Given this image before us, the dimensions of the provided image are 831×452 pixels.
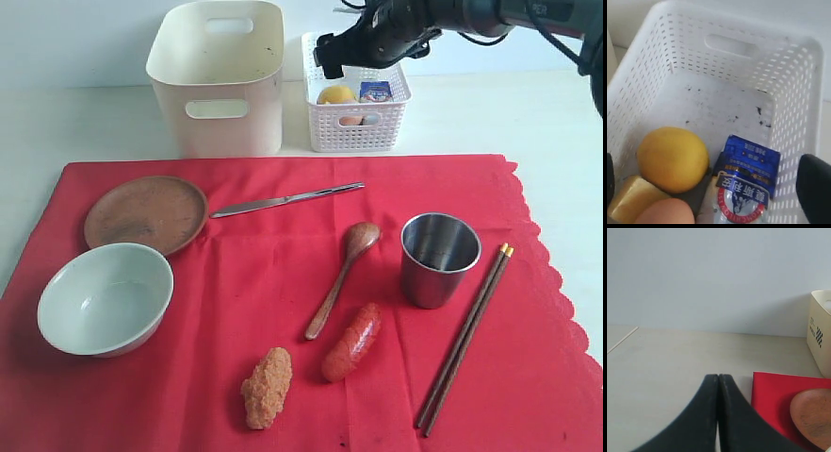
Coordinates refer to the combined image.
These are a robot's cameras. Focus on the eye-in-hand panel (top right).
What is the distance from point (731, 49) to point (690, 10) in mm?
53

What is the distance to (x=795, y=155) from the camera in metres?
0.183

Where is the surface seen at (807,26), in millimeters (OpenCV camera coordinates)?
(71, -69, 199)

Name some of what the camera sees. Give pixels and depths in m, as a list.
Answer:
- egg (664, 216): 0.160 m
- milk carton (742, 192): 0.183 m
- lemon (672, 159): 0.183 m
- cheese block (630, 196): 0.174 m

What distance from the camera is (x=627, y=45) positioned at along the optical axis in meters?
0.276

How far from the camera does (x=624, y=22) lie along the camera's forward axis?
24.2 cm

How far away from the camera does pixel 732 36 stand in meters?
0.217

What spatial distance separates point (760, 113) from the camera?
0.265 metres

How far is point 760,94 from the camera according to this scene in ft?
0.898

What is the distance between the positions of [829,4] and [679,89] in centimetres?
16.0

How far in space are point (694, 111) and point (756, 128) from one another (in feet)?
0.221

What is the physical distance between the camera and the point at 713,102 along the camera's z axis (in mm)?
263

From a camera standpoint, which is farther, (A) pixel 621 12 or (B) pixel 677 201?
(A) pixel 621 12

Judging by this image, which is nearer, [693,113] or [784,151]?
[784,151]

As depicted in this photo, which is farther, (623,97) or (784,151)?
(784,151)

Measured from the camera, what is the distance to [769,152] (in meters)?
0.199

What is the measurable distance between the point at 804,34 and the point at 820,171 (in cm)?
13.7

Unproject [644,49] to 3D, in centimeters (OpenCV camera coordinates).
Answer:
(-6.1, -5.2, 19.5)
